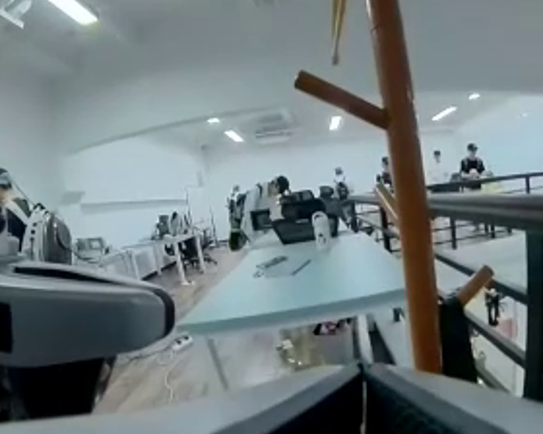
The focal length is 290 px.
Depth of point (243, 78) from the viewer (m)? Leave out the unit.
3.1
Looking at this photo, what's the depth of the pole at (394, 150) (m)? Leave out the unit.
0.2
Point (450, 59) or point (127, 210), farther from camera?
point (127, 210)
Depth of point (388, 20) from the viewer (m)? Leave out the unit.
0.2
Estimate the distance from the camera to point (357, 241). Measure in m. Leave out the unit.
1.7
depth from camera for point (163, 43)
Measure in m. Leave out the unit.
3.2
